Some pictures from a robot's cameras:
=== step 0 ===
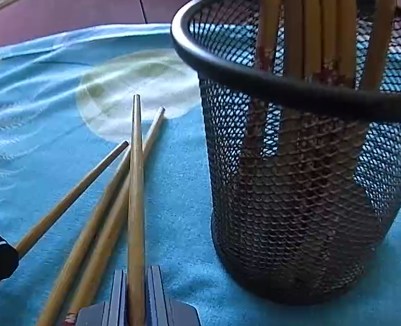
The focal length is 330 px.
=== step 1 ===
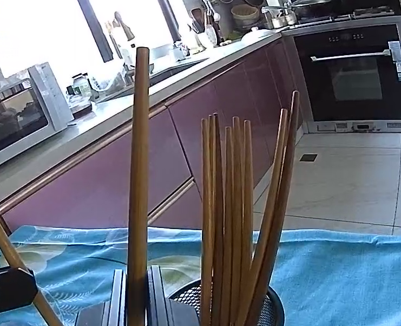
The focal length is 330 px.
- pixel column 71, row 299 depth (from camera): 360 mm.
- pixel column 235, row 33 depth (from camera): 2433 mm.
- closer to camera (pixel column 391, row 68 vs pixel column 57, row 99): Pixel column 57, row 99.
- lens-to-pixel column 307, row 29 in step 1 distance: 1954 mm.
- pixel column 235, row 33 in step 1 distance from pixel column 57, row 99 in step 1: 1793 mm.
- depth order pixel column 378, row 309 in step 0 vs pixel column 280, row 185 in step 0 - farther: Pixel column 378, row 309 in step 0.
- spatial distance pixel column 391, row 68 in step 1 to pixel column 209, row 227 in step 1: 2060 mm.
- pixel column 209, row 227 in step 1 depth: 204 mm.
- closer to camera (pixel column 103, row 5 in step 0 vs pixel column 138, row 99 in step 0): Pixel column 138, row 99 in step 0.
